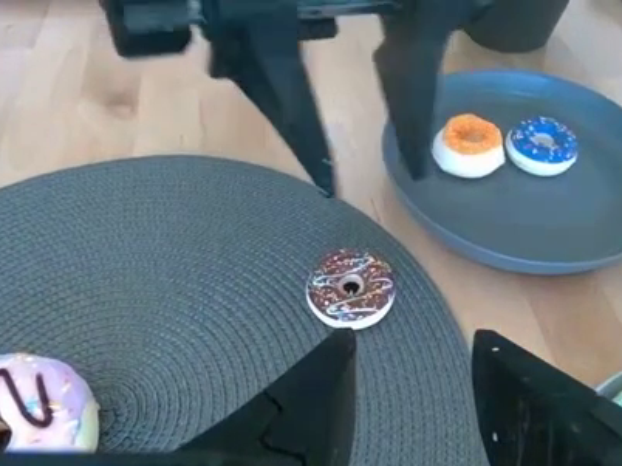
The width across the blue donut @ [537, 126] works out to 45 millimeters.
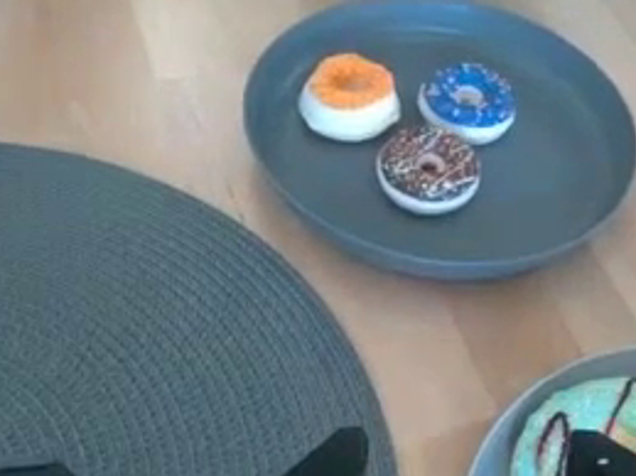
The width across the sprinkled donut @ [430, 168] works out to 48 millimeters.
